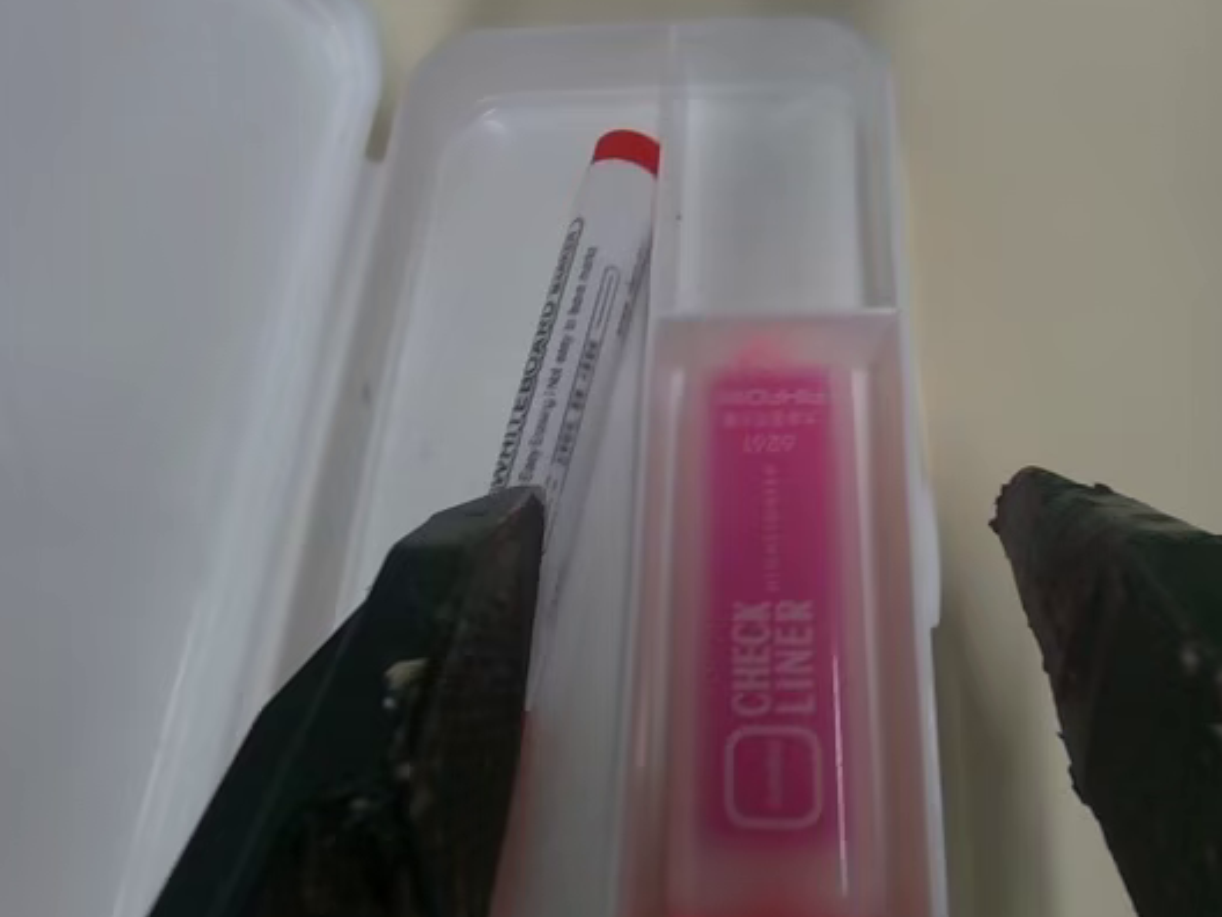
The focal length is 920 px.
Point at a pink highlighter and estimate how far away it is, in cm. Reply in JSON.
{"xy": [769, 813], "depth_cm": 10.9}
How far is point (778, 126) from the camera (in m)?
0.168
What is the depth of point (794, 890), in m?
0.106
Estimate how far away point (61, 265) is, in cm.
11.3
